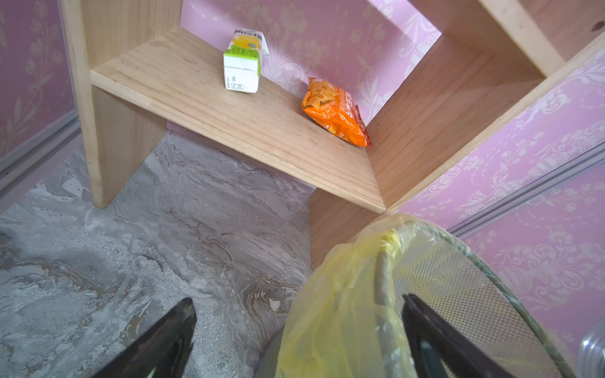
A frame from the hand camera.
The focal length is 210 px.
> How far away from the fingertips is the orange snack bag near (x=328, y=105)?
0.306 metres
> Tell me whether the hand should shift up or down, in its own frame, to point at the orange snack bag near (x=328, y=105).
up
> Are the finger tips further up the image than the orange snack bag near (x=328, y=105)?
no
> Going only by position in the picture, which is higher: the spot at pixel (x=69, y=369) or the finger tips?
the finger tips
